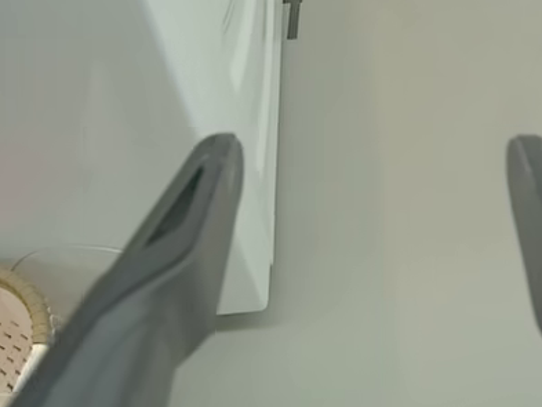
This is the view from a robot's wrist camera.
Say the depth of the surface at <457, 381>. Around 18.5 in.
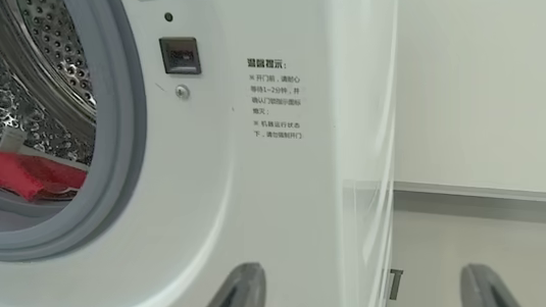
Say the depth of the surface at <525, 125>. Around 32.9 in.
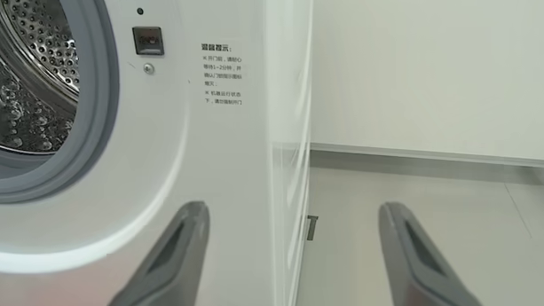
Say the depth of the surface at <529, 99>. Around 34.8 in.
